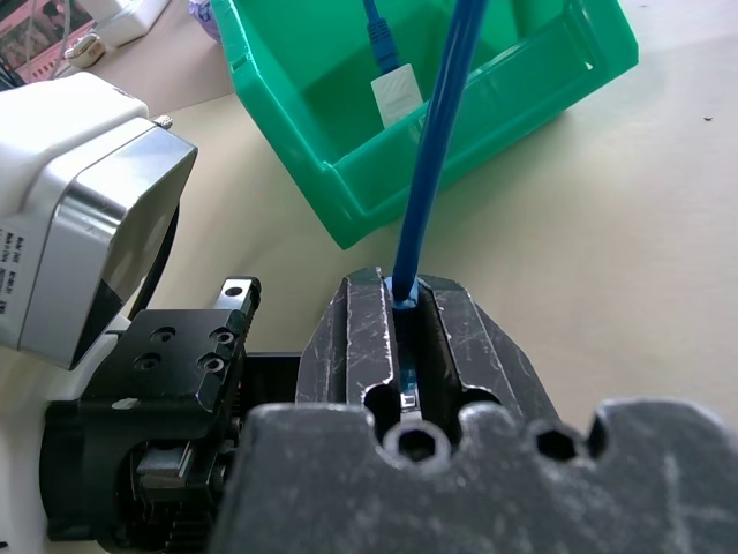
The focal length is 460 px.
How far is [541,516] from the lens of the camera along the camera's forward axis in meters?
0.041

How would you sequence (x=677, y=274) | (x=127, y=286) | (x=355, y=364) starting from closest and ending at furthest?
(x=355, y=364)
(x=127, y=286)
(x=677, y=274)

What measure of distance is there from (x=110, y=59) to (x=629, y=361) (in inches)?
26.39

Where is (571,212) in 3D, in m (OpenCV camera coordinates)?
(0.075, -0.023, 0.165)

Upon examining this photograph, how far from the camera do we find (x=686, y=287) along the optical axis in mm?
133

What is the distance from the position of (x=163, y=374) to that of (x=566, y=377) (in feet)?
0.367

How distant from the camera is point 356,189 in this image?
6.51 inches

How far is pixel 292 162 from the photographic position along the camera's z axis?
16.3cm

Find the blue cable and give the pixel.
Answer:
(436, 150)

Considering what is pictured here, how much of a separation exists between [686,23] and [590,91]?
0.234ft

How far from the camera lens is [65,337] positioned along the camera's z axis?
8.6 centimetres

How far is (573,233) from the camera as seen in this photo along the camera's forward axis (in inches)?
6.30

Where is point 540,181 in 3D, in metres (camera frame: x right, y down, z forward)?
(0.069, -0.037, 0.177)

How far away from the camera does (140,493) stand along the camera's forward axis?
0.101 metres

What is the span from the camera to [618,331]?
136 mm

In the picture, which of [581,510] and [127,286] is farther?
[127,286]

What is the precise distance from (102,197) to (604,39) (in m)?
0.159

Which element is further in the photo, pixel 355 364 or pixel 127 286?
pixel 127 286
